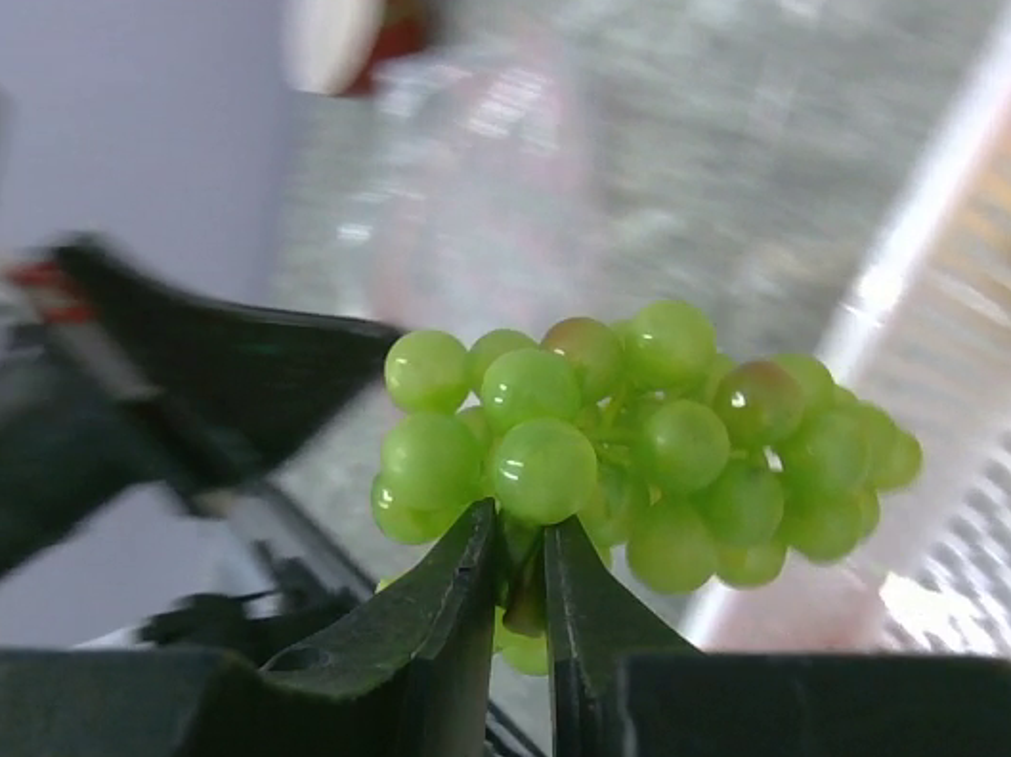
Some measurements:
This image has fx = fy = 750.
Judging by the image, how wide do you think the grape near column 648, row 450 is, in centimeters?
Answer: roughly 2 cm
